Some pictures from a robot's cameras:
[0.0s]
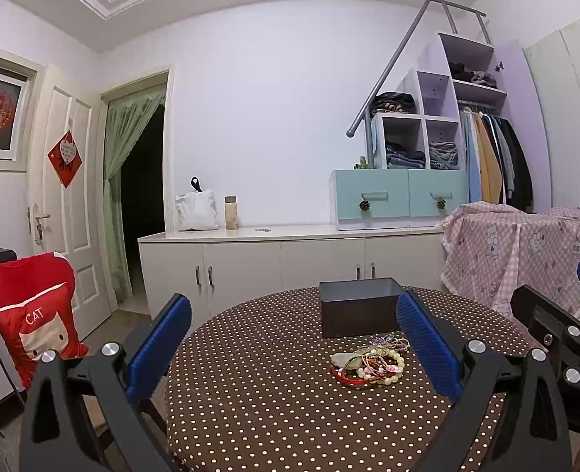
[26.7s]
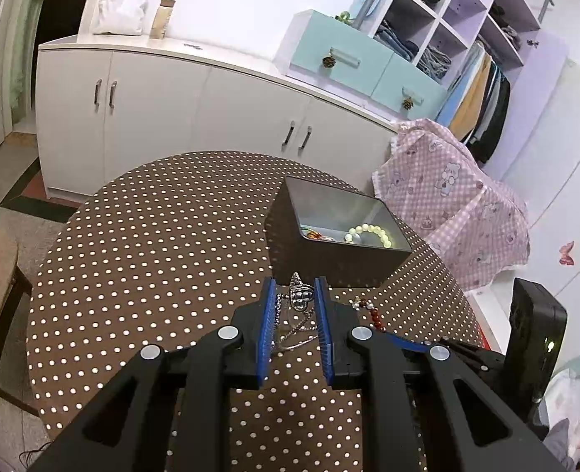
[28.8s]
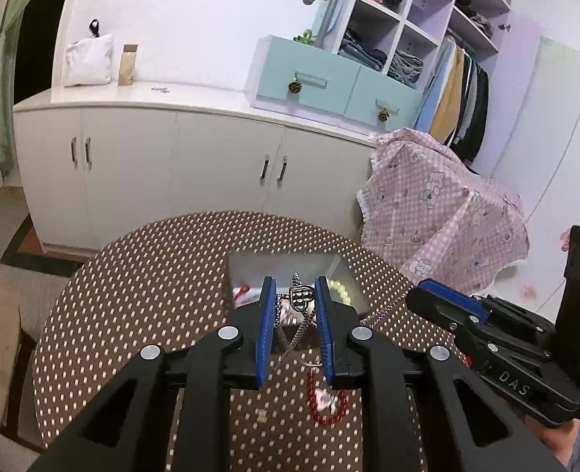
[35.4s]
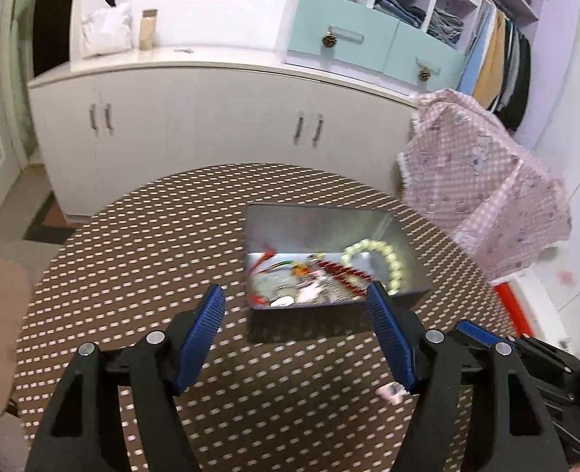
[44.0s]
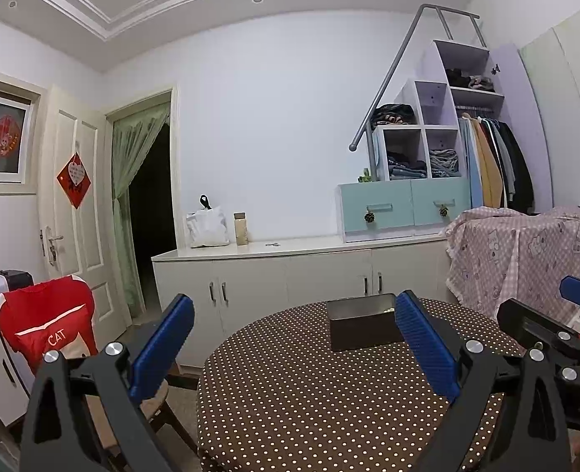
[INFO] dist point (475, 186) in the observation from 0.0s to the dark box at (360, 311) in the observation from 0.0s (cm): 112.5
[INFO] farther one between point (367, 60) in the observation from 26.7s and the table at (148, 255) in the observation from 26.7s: point (367, 60) in the observation from 26.7s
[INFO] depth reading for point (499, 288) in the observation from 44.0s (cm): 72.0
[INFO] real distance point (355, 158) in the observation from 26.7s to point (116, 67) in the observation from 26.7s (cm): 99.0
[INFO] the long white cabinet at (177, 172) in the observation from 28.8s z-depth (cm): 83.7
